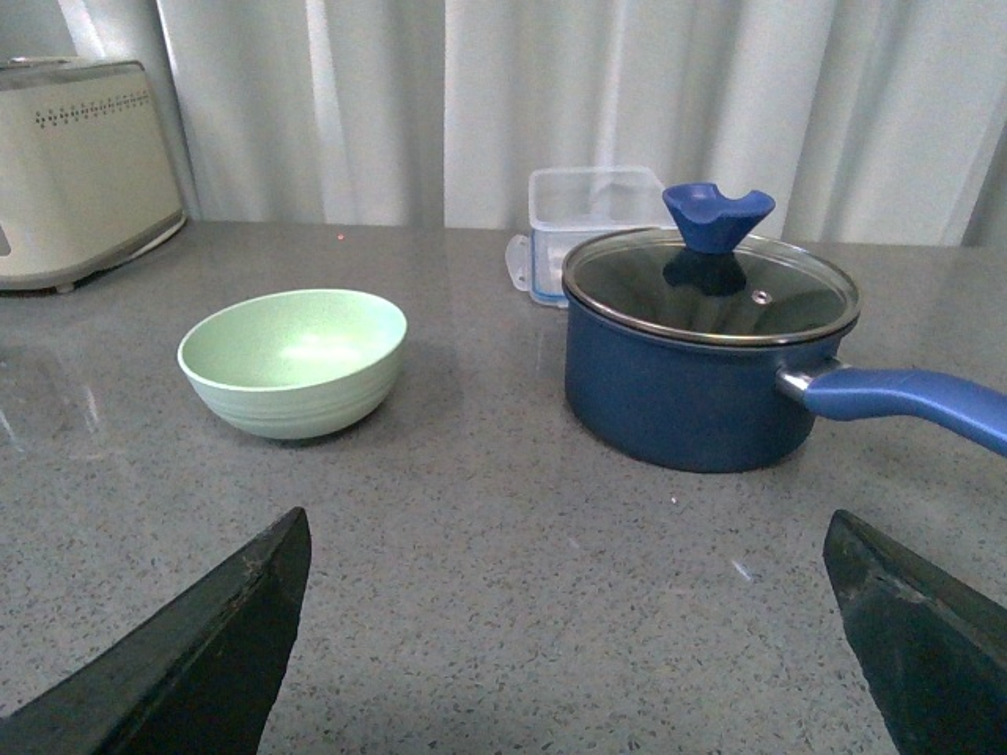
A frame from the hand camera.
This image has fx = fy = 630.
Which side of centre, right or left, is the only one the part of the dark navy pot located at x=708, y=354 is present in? right
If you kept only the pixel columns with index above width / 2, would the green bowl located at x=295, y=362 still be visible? no
